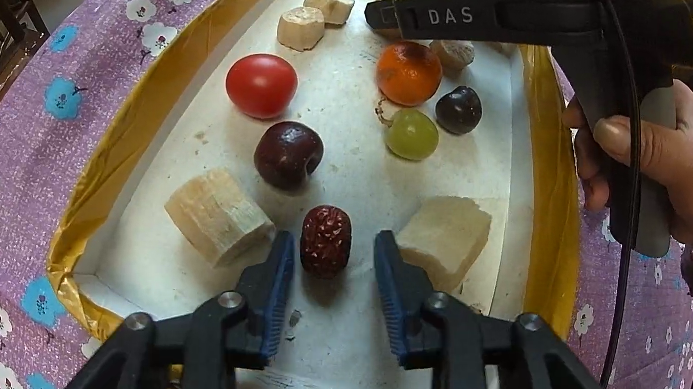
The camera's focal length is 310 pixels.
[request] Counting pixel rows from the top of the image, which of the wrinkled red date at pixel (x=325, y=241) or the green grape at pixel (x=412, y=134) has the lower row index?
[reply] the green grape
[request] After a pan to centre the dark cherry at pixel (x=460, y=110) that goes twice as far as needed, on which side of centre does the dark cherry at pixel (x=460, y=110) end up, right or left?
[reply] left
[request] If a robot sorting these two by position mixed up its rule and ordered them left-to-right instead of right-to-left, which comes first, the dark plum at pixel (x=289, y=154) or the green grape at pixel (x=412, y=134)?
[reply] the dark plum
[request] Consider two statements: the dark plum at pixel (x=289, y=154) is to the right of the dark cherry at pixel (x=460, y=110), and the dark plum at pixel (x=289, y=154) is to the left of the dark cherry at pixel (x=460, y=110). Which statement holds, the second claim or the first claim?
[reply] the second claim
